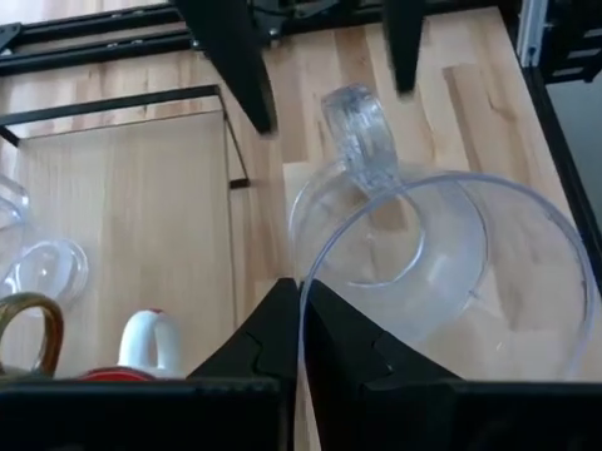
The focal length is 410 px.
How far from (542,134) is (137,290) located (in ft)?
1.588

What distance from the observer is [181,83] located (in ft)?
1.784

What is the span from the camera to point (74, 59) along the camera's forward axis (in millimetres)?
556

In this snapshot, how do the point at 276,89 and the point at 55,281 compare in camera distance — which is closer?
the point at 55,281

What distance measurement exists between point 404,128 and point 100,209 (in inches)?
14.31

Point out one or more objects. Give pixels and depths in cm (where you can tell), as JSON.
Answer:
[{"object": "glass mug", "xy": [435, 271]}, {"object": "shelf", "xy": [136, 188], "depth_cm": 33.7}]

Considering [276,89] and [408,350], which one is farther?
[276,89]

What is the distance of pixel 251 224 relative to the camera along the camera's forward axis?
1.573ft

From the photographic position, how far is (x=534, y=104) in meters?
0.516

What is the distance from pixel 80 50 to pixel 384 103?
1.417 feet

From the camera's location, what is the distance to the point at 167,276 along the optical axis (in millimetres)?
309

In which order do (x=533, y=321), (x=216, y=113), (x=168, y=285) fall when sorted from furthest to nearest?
(x=533, y=321)
(x=216, y=113)
(x=168, y=285)

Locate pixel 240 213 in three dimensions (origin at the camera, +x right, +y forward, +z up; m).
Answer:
(-0.074, 0.484, 0.014)

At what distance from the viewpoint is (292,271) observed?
460 mm

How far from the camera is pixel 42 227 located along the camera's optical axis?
1.085 feet

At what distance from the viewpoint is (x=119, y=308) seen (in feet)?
0.989

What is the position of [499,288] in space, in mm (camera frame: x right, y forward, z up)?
(201, 427, -64)

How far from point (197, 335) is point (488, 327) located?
0.947ft
